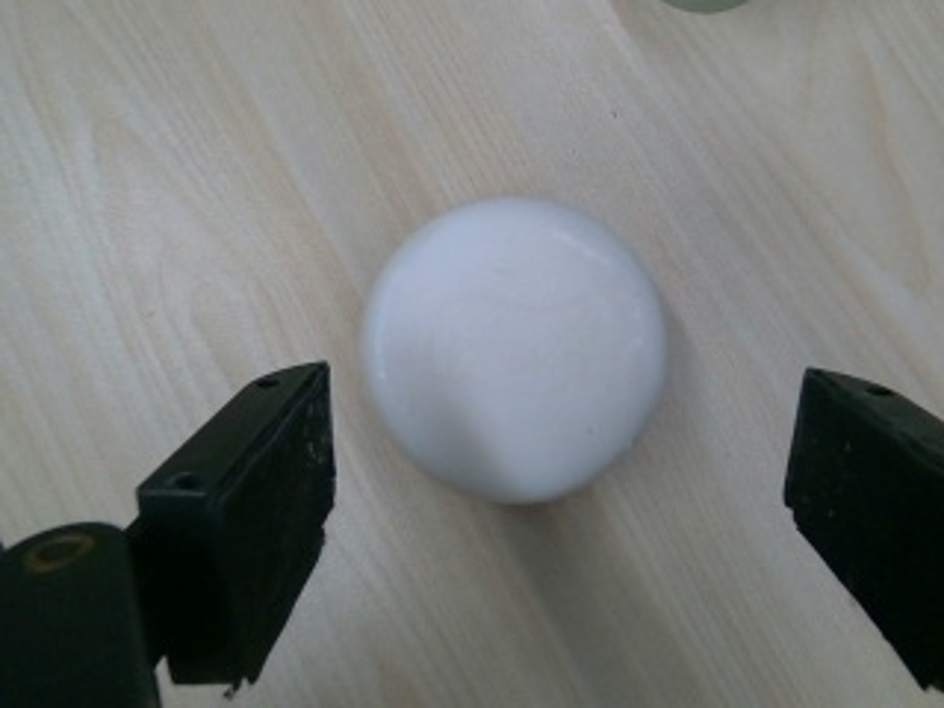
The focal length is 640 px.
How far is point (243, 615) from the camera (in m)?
0.068
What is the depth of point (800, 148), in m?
0.173
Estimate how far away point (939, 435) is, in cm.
7.4
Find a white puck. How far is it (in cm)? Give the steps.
Pixel: (514, 346)
Opposite edges: (413, 234), (613, 459)
Size in pixels = sqrt((613 - 413)^2 + (459 - 234)^2) = 301 px
Real size ≈ 6.3 cm
Depth = focal length * real size / size in pixels = 640 * 6.3 / 301 = 13.4 cm
